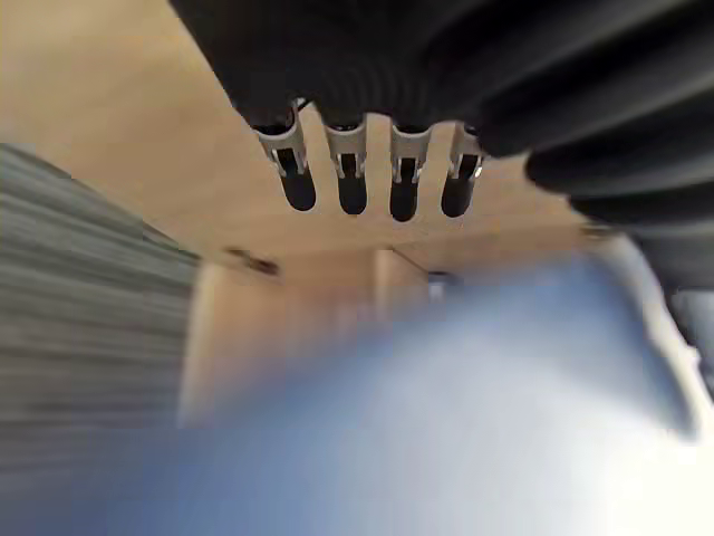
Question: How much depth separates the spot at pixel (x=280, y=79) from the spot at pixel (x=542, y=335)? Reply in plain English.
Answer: Around 0.129 metres deeper.

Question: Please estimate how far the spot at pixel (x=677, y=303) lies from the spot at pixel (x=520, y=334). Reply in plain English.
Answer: Roughly 0.073 metres.

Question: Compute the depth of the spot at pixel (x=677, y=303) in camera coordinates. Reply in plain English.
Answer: It's roughly 0.169 metres from the lens.

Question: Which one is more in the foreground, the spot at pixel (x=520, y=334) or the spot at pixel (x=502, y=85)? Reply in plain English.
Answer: That would be the spot at pixel (x=502, y=85).

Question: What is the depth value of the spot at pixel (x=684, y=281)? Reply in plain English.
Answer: The depth is 0.152 metres.

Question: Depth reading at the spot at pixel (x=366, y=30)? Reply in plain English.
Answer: Approximately 0.058 metres.

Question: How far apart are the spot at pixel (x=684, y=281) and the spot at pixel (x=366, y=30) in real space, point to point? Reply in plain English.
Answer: I get 0.173 metres.

